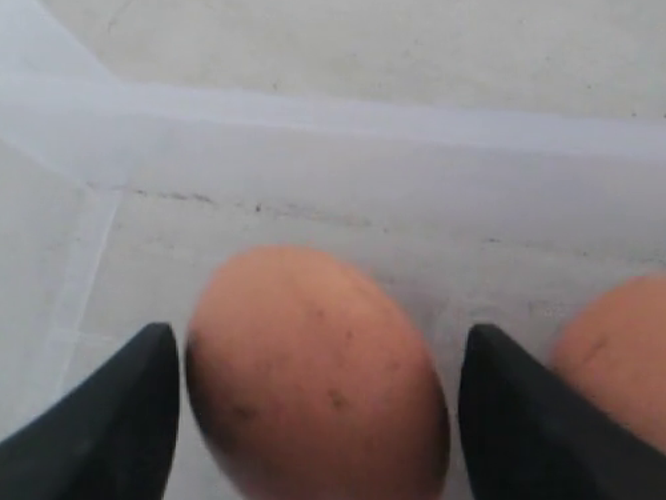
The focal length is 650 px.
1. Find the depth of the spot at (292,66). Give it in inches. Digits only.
7.1
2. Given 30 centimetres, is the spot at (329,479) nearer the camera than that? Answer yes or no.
yes
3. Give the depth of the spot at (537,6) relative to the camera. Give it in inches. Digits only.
6.6
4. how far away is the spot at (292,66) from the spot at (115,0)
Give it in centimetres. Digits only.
6.6
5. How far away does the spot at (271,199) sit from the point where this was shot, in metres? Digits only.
0.162
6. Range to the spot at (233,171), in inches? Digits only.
5.6
